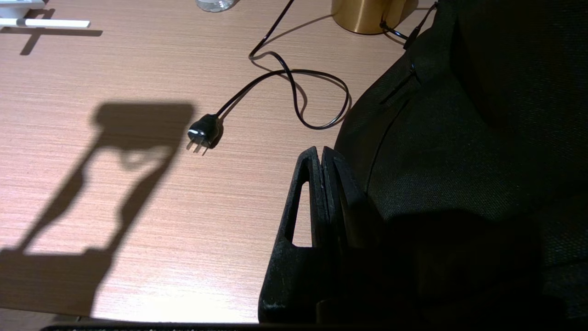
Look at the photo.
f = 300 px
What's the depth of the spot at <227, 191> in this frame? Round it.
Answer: approximately 13 inches
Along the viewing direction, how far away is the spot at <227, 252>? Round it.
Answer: approximately 12 inches
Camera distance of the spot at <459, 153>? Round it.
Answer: approximately 7 inches
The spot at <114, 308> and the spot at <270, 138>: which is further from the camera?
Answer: the spot at <270, 138>
